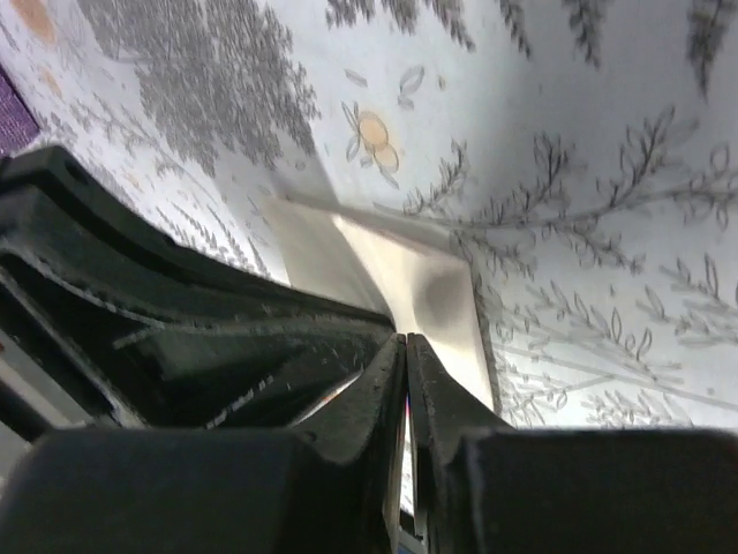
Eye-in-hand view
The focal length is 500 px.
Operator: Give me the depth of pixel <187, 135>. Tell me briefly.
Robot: It's roughly 21.0 centimeters from the lens.
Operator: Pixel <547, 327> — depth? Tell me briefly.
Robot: Estimated at 13.0 centimeters.
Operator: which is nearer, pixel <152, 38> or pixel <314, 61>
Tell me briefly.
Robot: Should be pixel <314, 61>.
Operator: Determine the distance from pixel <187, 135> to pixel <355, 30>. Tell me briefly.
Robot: Estimated: 11.8 centimeters.
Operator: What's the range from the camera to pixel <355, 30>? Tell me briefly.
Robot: 11.6 centimeters.
